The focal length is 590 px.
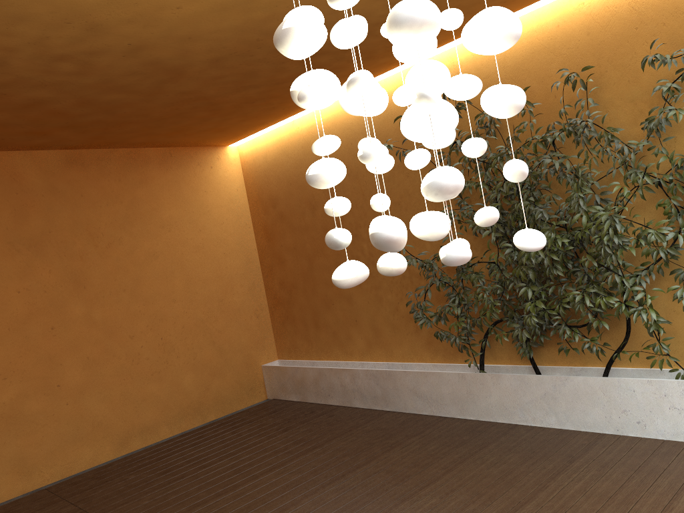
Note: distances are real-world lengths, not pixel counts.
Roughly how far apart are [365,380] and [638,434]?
8.15 feet

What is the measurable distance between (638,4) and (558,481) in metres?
2.98

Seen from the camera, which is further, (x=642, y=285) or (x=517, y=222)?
(x=517, y=222)

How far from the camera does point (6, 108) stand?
13.8ft

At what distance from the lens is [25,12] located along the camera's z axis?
287cm

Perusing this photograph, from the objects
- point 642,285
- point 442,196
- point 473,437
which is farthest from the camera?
point 473,437

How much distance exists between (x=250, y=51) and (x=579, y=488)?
3.38 meters

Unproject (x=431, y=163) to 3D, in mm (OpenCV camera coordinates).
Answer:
(767, -790, 5058)

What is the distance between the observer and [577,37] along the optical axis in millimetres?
4033

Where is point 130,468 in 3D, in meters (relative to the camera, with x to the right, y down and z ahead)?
(-1.87, 1.88, 5.24)

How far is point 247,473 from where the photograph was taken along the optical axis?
4.57 m

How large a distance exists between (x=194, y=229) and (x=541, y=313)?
3922 mm

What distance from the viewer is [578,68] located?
4062 mm

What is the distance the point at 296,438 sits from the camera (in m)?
5.20

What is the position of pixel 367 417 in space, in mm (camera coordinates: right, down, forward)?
(229, 1477, 5423)

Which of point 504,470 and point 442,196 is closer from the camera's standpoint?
point 442,196

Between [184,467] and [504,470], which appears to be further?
[184,467]

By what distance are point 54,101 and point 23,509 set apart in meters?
3.18

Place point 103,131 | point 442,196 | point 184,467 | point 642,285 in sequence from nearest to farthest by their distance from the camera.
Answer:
point 442,196, point 642,285, point 184,467, point 103,131

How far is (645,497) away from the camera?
3.10 meters

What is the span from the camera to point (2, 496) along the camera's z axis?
5.02 meters

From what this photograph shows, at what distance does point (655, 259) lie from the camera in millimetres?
3539

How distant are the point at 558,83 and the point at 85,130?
3861 millimetres
